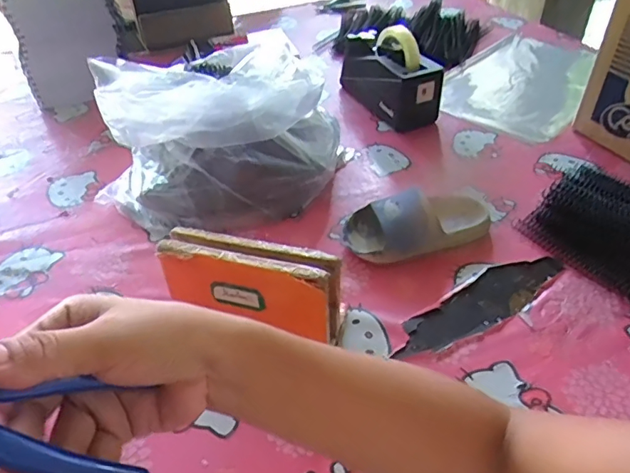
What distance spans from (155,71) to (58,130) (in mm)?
410

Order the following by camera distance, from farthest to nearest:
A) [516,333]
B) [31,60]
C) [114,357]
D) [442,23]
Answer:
[442,23]
[31,60]
[516,333]
[114,357]

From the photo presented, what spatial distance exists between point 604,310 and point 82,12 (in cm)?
86.1

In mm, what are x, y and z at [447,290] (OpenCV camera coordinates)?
(143, 58, 549)

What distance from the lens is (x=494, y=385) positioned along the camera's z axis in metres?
0.457

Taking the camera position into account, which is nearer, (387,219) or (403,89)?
(387,219)

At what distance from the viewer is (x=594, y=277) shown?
54.7 centimetres

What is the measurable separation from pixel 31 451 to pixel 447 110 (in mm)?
798

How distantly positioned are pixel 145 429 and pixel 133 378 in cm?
4.3

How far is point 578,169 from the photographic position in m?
0.680

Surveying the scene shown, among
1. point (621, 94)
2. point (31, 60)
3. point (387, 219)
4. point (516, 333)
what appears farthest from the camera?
point (31, 60)

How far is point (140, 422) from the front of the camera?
25.9 cm

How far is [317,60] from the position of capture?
105.3 centimetres

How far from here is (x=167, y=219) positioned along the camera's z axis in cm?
62.8

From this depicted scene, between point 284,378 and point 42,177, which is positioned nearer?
point 284,378

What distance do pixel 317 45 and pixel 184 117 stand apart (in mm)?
646

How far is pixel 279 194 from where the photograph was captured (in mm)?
624

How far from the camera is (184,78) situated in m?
0.512

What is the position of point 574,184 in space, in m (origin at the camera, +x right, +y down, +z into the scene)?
(0.321, -0.065, 0.631)

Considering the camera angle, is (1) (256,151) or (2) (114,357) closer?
(2) (114,357)

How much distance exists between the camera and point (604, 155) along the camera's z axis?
0.726 m

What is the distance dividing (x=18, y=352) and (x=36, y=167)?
651 mm

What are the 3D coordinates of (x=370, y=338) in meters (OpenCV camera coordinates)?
(0.055, 0.101, 0.504)
